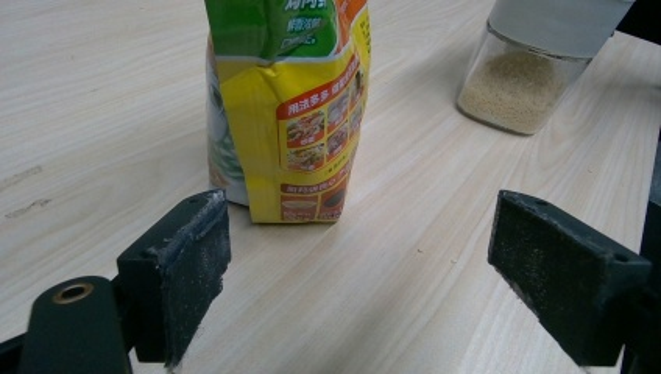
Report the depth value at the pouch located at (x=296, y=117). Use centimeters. About 11.3 cm.
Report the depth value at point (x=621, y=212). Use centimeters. About 22.4 cm.
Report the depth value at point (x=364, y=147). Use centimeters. About 23.6 cm.
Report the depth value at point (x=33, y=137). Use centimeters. About 20.4 cm.
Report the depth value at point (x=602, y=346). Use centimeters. About 6.7 cm.
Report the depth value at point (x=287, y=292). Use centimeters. About 15.9 cm.
